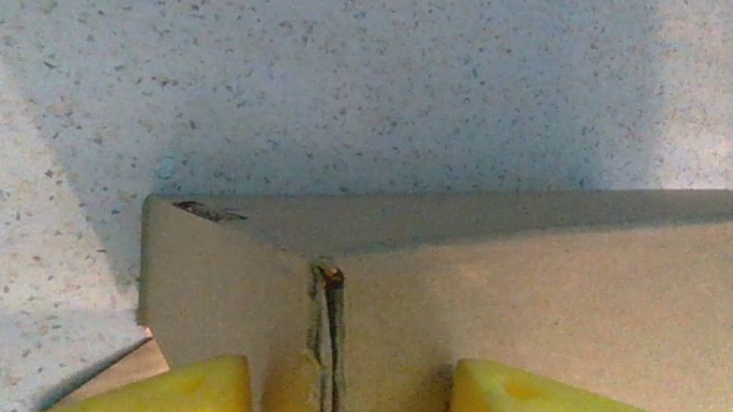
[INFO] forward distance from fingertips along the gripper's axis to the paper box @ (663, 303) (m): 0.038
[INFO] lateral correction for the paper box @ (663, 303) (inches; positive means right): 2.8
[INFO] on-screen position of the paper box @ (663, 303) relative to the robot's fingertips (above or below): above
